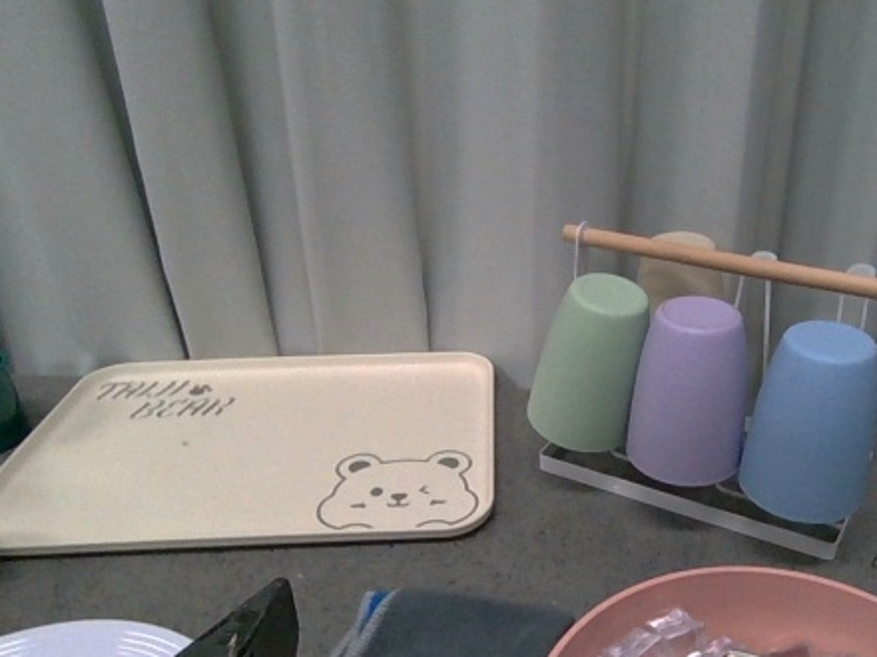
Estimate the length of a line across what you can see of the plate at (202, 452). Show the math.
Actual span ≈ 38.7 cm
Edge pixels: (4, 462), (492, 442)
Apparent span = sqrt((492 - 4)^2 + (462 - 442)^2) = 488 px
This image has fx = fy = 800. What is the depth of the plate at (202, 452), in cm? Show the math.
Distance from the camera = focal length * actual span / apparent span = 800 * 38.7 / 488 = 63.4 cm
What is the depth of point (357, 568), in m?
0.533
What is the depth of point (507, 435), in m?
0.677
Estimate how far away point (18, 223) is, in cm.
69.4
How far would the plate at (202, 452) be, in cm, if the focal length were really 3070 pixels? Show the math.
Distance from the camera = focal length * actual span / apparent span = 3070 * 38.7 / 488 = 243.5 cm
